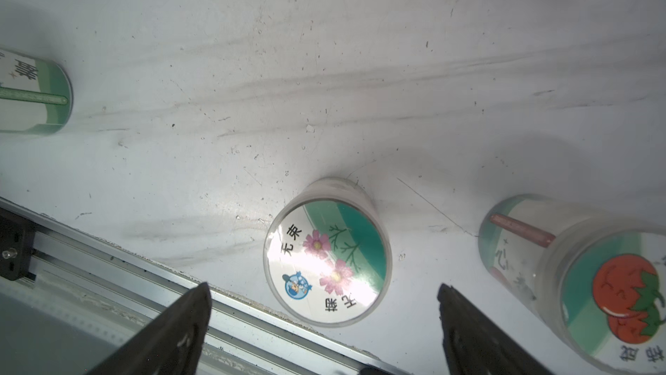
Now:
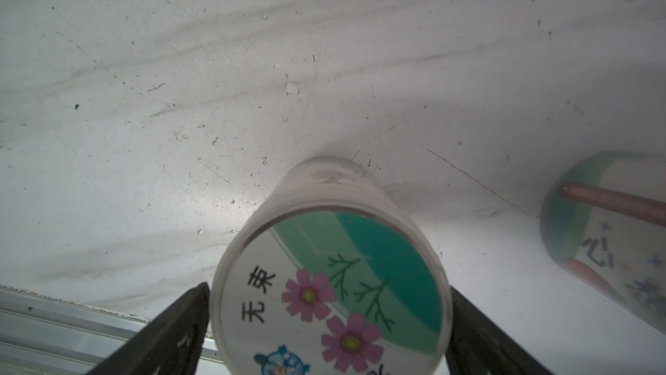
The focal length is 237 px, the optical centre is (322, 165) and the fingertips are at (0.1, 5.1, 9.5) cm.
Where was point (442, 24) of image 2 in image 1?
[411, 98]
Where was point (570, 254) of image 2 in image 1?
[491, 263]
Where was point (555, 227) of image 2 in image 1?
[485, 244]
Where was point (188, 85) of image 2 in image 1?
[244, 119]
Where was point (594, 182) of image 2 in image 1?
[506, 213]
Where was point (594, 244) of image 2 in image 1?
[500, 254]
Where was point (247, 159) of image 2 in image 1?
[276, 171]
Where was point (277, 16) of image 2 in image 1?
[305, 83]
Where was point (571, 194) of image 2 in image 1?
[494, 220]
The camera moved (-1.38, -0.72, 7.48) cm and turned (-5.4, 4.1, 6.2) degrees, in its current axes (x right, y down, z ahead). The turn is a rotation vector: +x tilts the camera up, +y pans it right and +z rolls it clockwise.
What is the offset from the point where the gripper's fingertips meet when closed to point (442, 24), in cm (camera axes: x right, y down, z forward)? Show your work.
Match in image 1: (411, 98)
Lens distortion: small
Without the rotation = (411, 98) rotated by (5.4, -4.1, -6.2) degrees = (386, 67)
Shift in x = 386 - 442 = -56 px
Pixels from centre = 386 - 322 = 64 px
Depth = (focal length × move right - pixels from centre × move ahead) / shift = (237 × (-1.38) - 64 × 7.48) / (-56) = (-327.06 - 478.72) / (-56) = -805.78 / (-56) = 14.4 cm
Right of the camera ≈ 7.4 cm
Down from the camera ≈ -8.0 cm
Offset = (right, down, depth) - fingertips = (7.4, -8.0, 14.4) - (0.1, 5.1, 9.5) = (7.3, -13.1, 4.9) cm
Between the fingers? no
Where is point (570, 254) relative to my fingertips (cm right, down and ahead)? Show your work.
Match in image 1: (491, 263)
Lens distortion: small
Without the rotation = (491, 263) rotated by (5.4, -4.1, -6.2) degrees = (470, 218)
Shift in x = 470 - 570 = -100 px
Pixels from centre = 470 - 322 = 148 px
Depth = (focal length × move right - pixels from centre × move ahead) / shift = (237 × (-1.38) - 148 × 7.48) / (-100) = (-327.06 - 1107.04) / (-100) = -1434.1 / (-100) = 14.3 cm
Right of the camera ≈ 15.1 cm
Down from the camera ≈ 5.0 cm
Offset = (right, down, depth) - fingertips = (15.1, 5.0, 14.3) - (0.1, 5.1, 9.5) = (15.0, -0.1, 4.8) cm
Between the fingers? no
